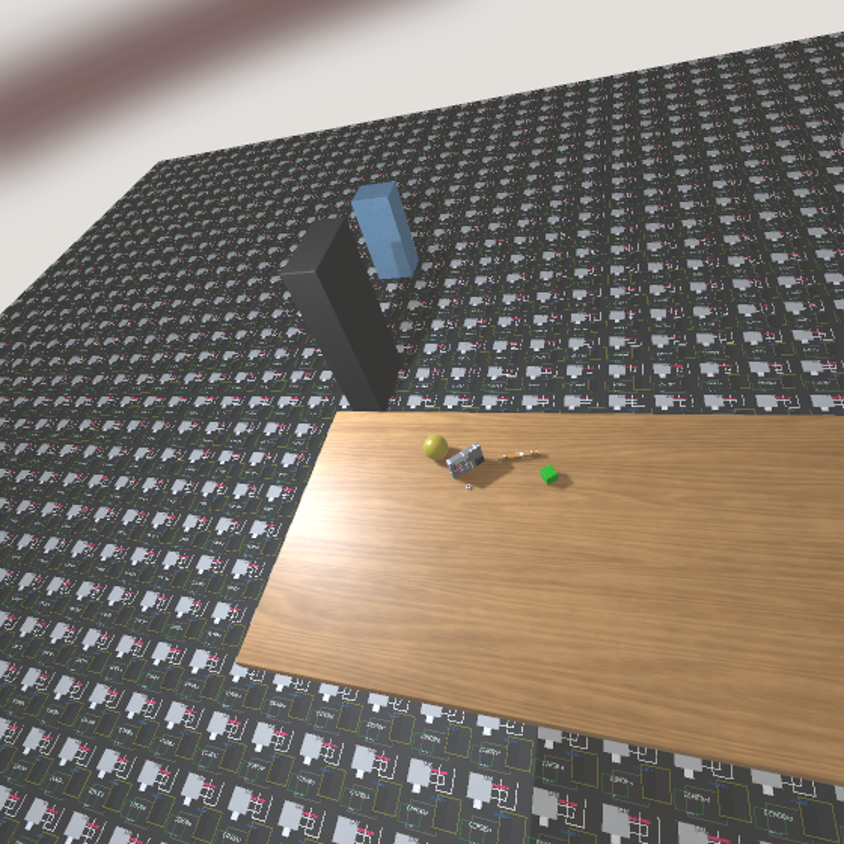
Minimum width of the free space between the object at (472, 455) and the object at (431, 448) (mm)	40
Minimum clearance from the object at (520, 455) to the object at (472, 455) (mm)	30
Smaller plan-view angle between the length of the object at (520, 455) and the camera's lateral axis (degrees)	1
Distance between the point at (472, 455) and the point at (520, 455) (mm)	104
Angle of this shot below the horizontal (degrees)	48
